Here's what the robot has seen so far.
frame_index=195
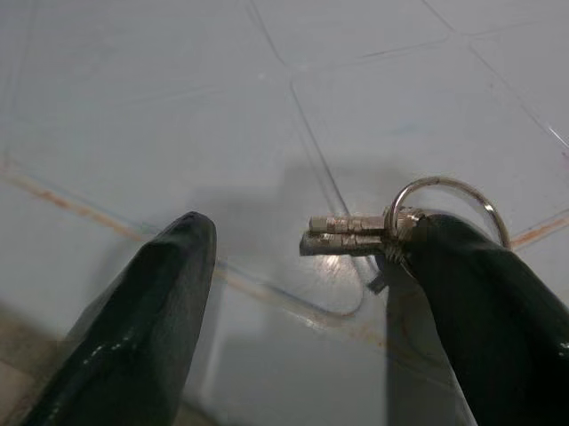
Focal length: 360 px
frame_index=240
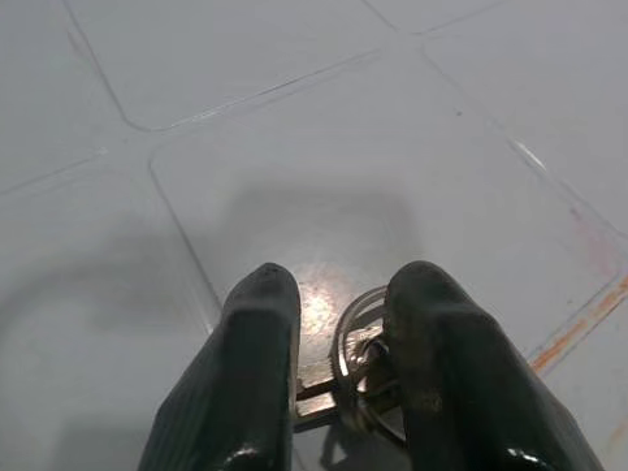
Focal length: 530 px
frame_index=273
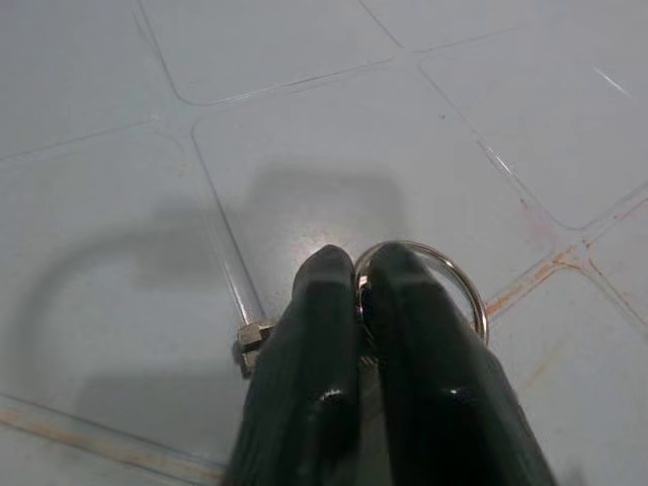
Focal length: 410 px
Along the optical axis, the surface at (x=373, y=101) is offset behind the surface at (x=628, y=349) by 3.9 centimeters.
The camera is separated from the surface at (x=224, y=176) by 12.7 centimeters.
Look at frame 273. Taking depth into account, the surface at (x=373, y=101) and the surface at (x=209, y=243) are 8.8 centimeters apart.
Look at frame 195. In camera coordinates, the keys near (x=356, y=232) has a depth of 11.3 centimeters.
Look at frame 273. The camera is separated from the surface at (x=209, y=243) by 11.4 centimeters.
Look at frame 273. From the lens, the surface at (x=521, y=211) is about 14.4 centimeters away.
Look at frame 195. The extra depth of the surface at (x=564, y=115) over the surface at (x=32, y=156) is 2.9 centimeters.
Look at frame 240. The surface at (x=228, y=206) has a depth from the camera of 13.3 centimeters.
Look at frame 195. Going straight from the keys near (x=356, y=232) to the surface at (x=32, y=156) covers 11.3 centimeters.
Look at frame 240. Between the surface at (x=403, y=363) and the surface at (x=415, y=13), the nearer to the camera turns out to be the surface at (x=403, y=363).
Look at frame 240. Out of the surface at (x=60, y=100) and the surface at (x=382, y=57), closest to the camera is the surface at (x=60, y=100).
